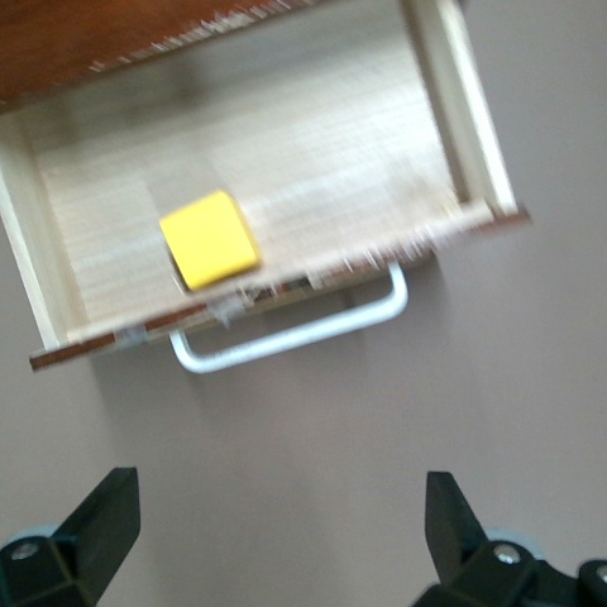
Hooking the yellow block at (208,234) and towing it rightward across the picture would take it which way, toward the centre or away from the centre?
Toward the centre
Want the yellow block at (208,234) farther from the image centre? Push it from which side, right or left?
Right
